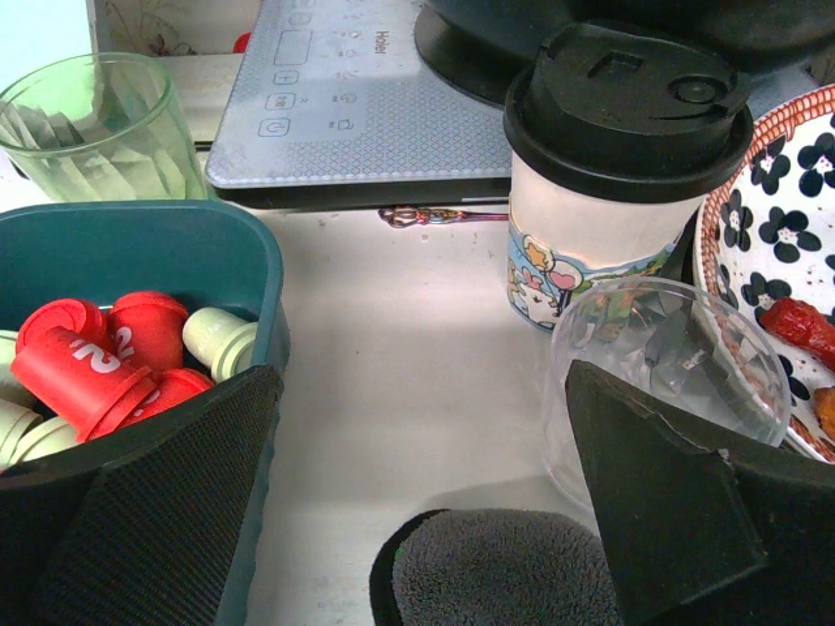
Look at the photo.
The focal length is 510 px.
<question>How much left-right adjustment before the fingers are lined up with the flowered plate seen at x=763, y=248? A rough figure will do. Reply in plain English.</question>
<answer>Should be 164 mm right.</answer>
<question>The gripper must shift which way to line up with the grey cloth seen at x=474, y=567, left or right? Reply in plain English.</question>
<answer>Right, no doubt.</answer>
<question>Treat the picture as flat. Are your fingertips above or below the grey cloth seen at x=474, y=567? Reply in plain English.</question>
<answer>The fingertips appear above the grey cloth seen at x=474, y=567 in the picture.</answer>
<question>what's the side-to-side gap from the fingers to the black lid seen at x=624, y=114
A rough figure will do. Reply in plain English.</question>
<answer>71 mm right, approximately.</answer>
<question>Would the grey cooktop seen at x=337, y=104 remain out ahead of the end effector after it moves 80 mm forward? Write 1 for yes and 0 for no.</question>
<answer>1</answer>
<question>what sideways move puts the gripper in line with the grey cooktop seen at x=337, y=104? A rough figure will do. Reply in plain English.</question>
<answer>Maybe 44 mm left.</answer>
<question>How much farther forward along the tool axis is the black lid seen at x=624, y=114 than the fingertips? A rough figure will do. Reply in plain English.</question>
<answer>75 mm in the pointing direction.</answer>
